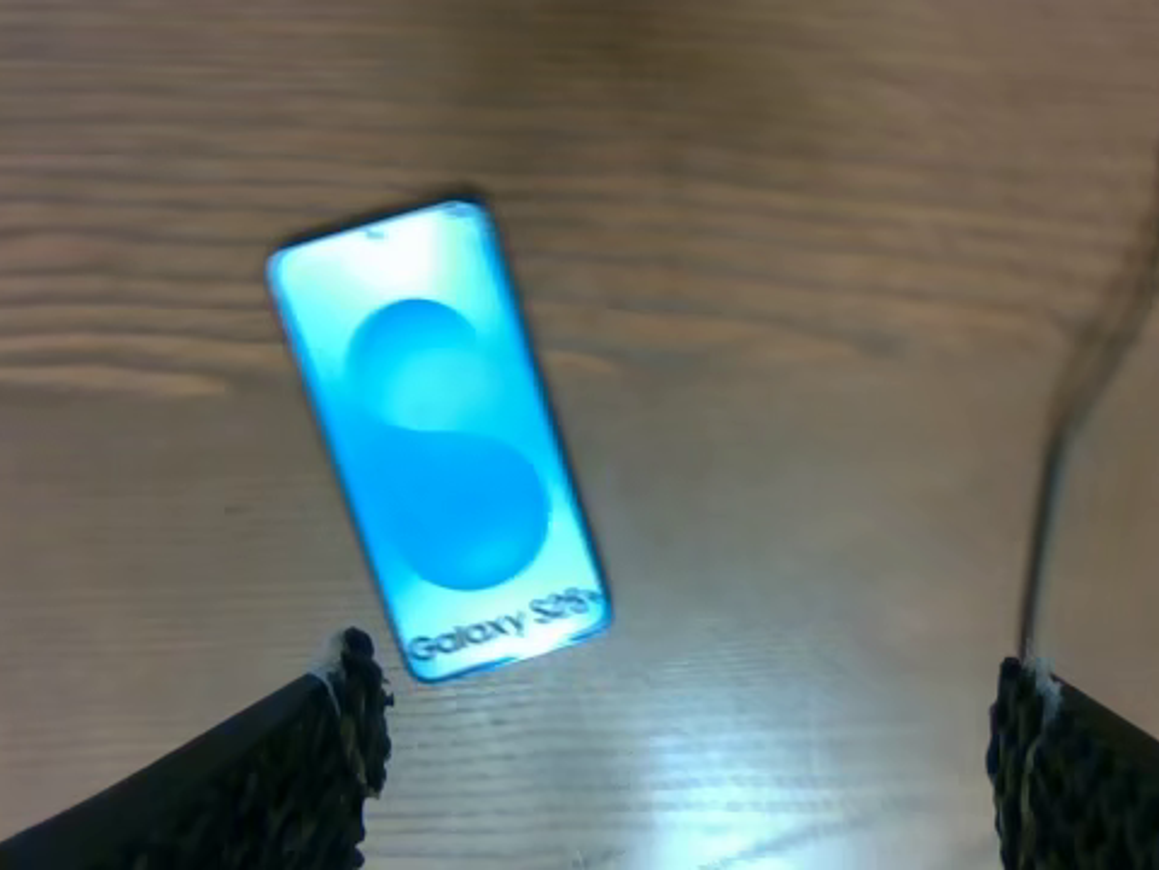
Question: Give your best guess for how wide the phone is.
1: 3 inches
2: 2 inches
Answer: 1

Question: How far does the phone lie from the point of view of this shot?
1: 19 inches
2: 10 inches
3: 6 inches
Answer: 2

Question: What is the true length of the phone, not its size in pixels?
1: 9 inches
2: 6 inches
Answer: 2

